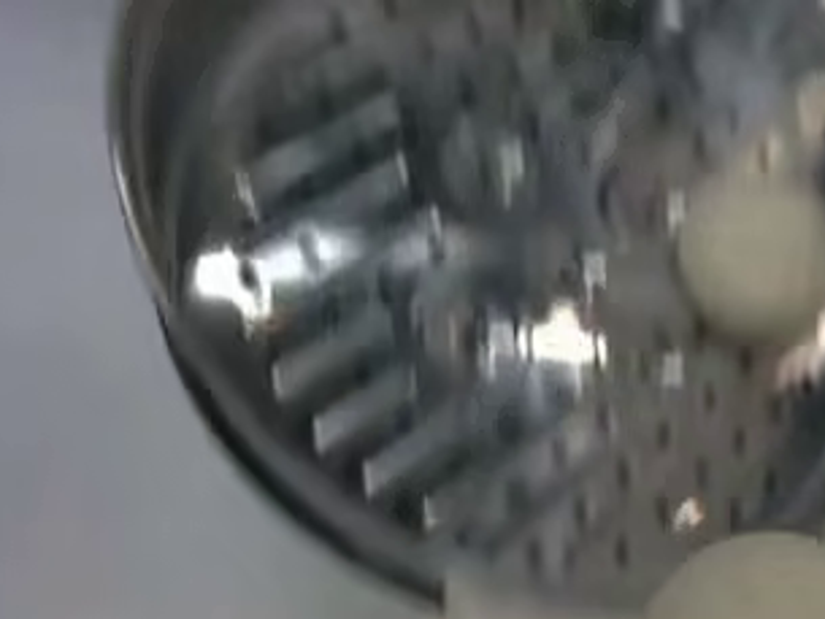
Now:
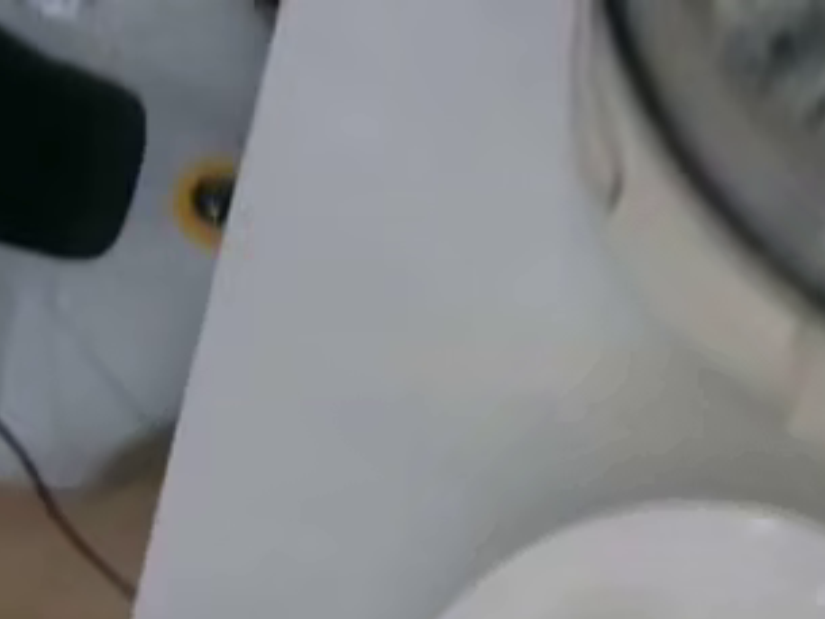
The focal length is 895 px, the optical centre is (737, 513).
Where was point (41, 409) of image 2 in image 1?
out of view
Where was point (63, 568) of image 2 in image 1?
out of view
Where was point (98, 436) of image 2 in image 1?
out of view
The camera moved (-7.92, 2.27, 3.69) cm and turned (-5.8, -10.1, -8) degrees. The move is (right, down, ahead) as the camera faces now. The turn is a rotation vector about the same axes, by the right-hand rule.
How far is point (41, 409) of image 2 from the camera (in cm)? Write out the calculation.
In image 1: out of view, so can't triangulate
Depth by eye ≈ 81.8 cm
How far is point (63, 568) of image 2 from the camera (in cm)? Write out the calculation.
In image 1: out of view, so can't triangulate
Depth by eye ≈ 102.3 cm
